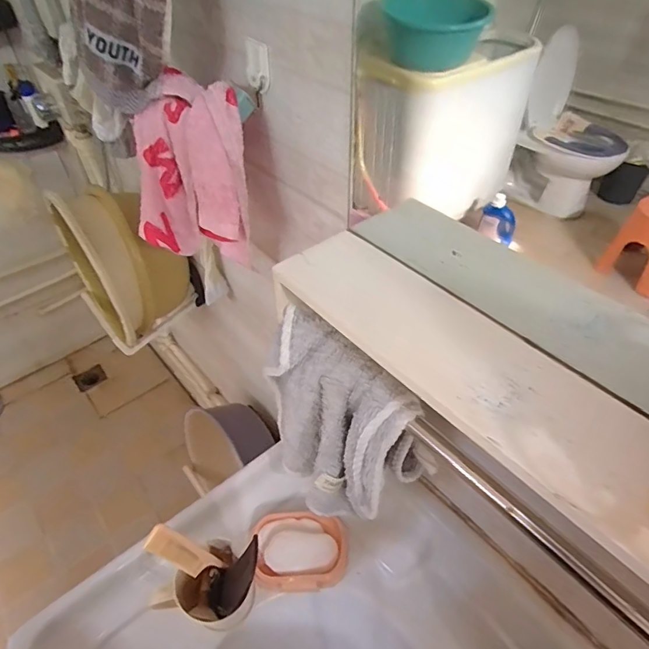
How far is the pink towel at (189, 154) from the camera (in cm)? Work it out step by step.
Edges: (174, 67), (187, 256)
Physical span ≈ 21.8 cm
Apparent span = sqrt((187 - 174)^2 + (256 - 67)^2) = 189 px
Focal length ≈ 460 px
Distance from the camera = focal length * physical span / apparent span = 460 * 21.8 / 189 = 53.1 cm
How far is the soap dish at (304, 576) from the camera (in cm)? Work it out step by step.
Edges: (259, 553), (348, 553)
Physical span ≈ 11.5 cm
Apparent span = 348 - 259 = 89 px
Distance from the camera = focal length * physical span / apparent span = 460 * 11.5 / 89 = 59.4 cm
